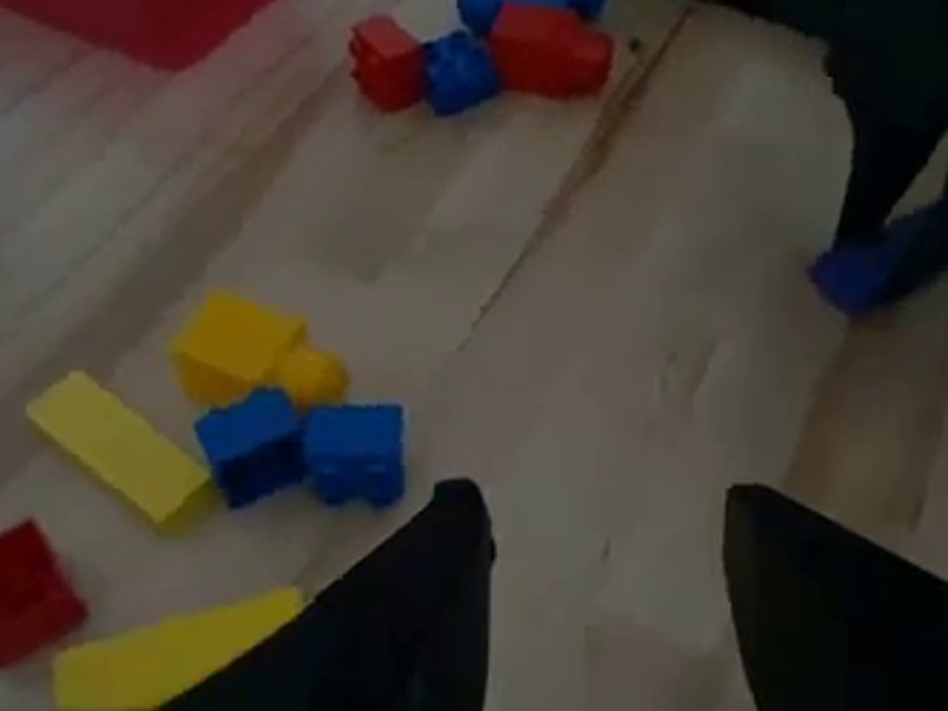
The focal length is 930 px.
**If someone at the camera is told to take the rightmost of the two, which do they pick, the yellow block near (84, 418) or the small blue block near (249, 435)?**
the small blue block

**If the yellow block near (84, 418) shifted slightly left in the frame, would the horizontal distance between the yellow block near (84, 418) and the small blue block near (249, 435) shrink?**
no

**To crop the small blue block near (249, 435) out of the photo while keeping the red cube near (15, 603), which edge should you trim from: top or bottom?**
top

